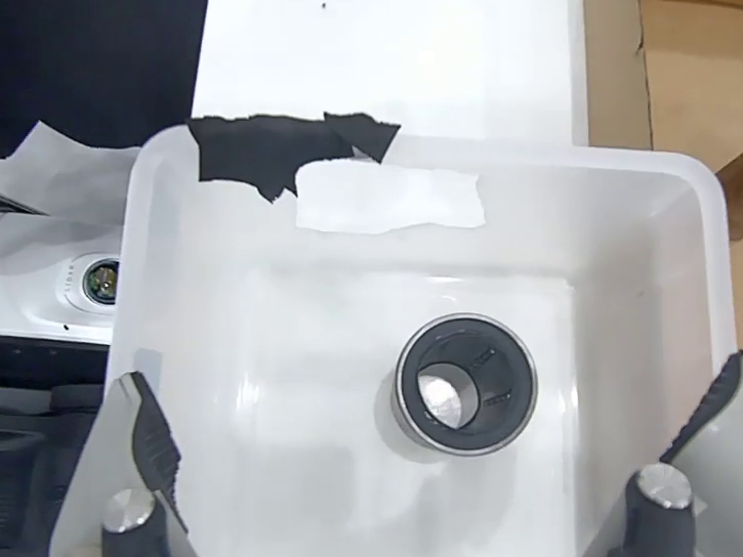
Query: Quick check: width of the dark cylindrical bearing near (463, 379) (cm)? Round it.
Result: 5 centimetres wide.
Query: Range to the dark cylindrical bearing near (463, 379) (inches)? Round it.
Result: Approximately 9 inches.
